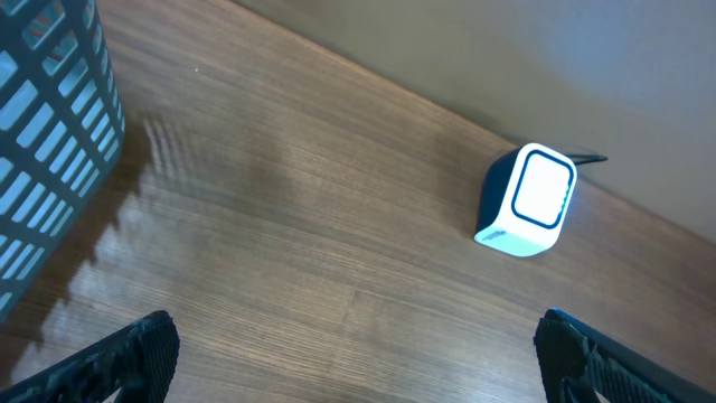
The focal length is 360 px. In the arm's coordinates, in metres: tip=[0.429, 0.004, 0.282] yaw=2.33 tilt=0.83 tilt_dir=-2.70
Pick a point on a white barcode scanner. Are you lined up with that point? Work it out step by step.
White barcode scanner: pixel (530, 180)
Spot straight below the gripper: (263, 324)
Gap right in the picture ≈ 0.285 m
Gap up in the picture ≈ 0.162 m
Picture right, in the arm's axes = (cos(yaw), sin(yaw)) = (cos(2.33), sin(2.33)) = (-0.688, 0.725)
Picture up, in the arm's axes = (-sin(yaw), cos(yaw)) = (-0.725, -0.688)
Move = gap right · picture right + gap up · picture up = 0.285 · (-0.688, 0.725) + 0.162 · (-0.725, -0.688) = (-0.314, 0.095) m
Target = tip + move = (0.429, 0.004) + (-0.314, 0.095) = (0.115, 0.099) m
Length of the move = √((-0.314)² + 0.095²) = 0.328 m
Lined up (within 0.02 m)? 0.328 ≥ 0.02, so no
